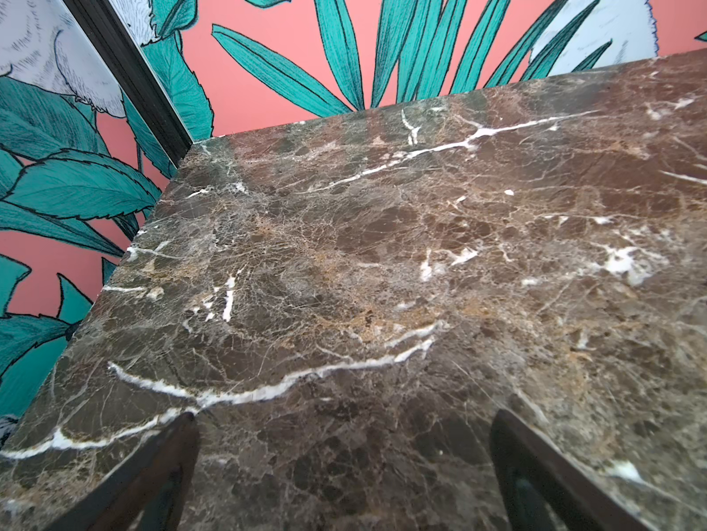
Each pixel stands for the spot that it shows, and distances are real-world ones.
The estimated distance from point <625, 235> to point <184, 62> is 481 mm.
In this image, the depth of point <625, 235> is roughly 202 mm.
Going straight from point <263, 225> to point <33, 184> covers 216 mm.
